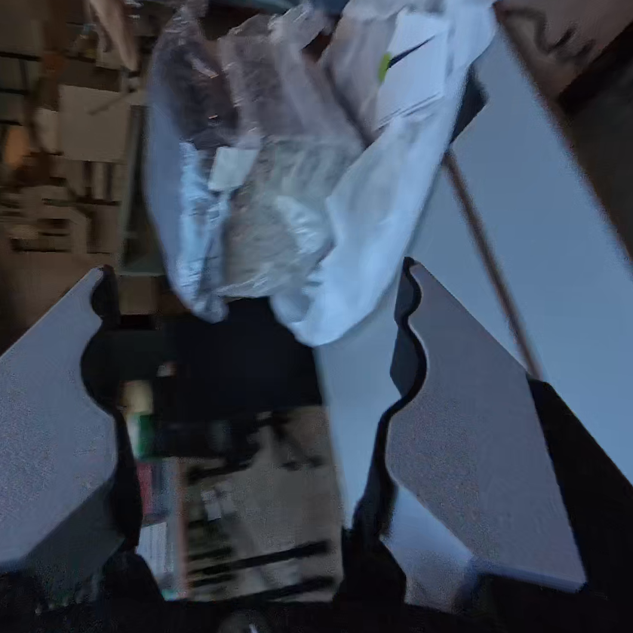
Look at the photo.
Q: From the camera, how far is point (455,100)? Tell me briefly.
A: About 0.808 m from the camera.
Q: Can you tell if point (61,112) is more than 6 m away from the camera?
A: no
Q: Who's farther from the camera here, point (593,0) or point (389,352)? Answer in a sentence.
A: Point (593,0) is farther.
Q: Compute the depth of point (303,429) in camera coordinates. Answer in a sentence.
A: It's about 3.057 m away.
